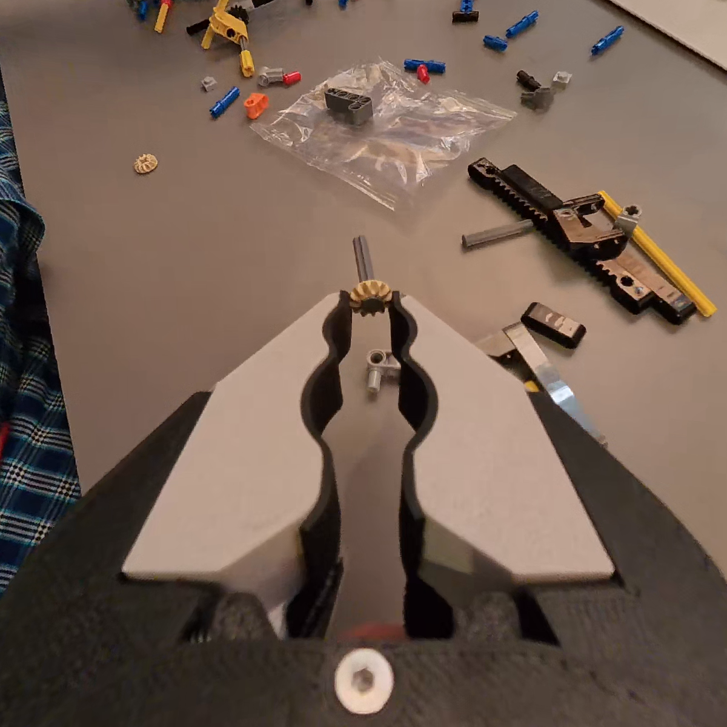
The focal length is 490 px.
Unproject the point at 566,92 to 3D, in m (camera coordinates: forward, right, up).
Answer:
(0.252, 0.108, 0.144)

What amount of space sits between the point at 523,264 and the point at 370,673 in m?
0.18

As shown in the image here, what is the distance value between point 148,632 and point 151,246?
217mm

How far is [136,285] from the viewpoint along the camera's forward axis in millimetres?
229

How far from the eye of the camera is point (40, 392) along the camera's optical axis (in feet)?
0.77

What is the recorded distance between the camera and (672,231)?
20.4cm

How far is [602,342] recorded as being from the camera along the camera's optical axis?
18.5 cm

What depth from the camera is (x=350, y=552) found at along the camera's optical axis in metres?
0.16

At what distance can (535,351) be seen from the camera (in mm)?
180

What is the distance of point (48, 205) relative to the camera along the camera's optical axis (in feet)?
0.86

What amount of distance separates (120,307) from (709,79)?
0.31 m

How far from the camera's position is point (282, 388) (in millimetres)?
95

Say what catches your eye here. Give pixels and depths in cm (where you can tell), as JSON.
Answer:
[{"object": "clear plastic bag", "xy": [386, 134]}, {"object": "black-and-yellow rack assembly", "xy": [588, 247], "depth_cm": 19.4}, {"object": "tan toothed gear", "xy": [369, 297], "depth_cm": 13.8}, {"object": "grey tabletop", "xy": [166, 329], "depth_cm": 21.5}, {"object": "small light-grey connector", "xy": [380, 368], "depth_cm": 18.5}, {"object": "short grey axle", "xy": [362, 258], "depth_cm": 21.1}]

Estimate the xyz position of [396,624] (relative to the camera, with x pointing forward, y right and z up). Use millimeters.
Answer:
(153, 10, -79)
